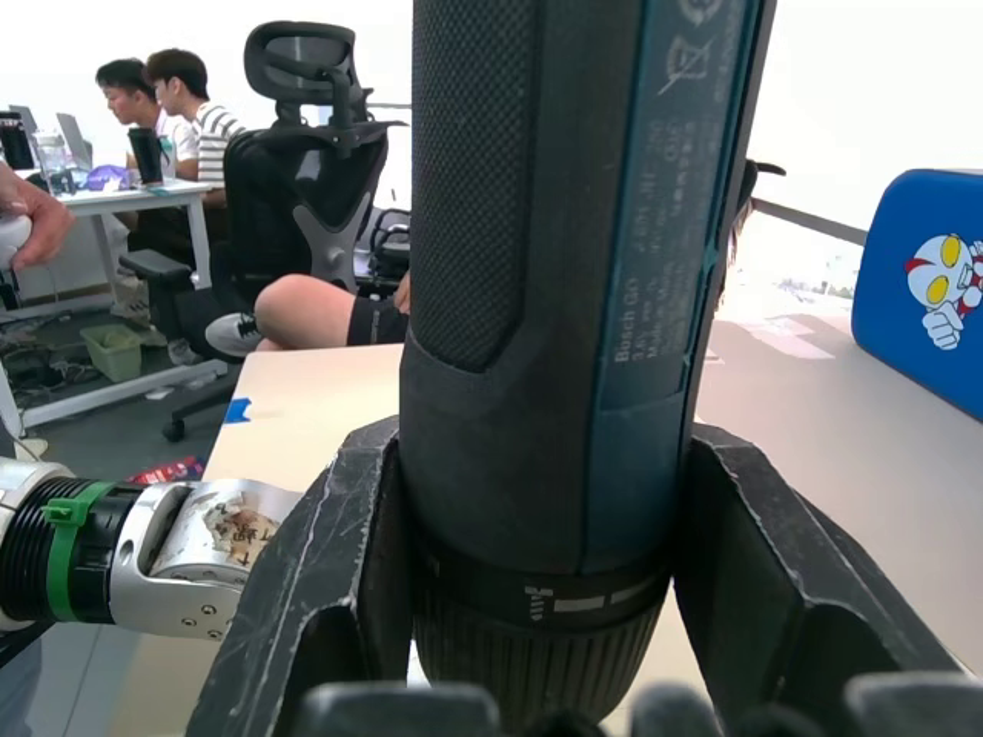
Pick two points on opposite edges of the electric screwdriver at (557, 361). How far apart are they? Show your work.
Real size: about 3.3 cm
Opposite edges: (405, 356), (699, 366)
Apparent size = sqrt((699 - 405)^2 + (366 - 356)^2) = 294 px
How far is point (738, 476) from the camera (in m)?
0.07
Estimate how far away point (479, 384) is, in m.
0.06
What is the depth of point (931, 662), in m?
0.05
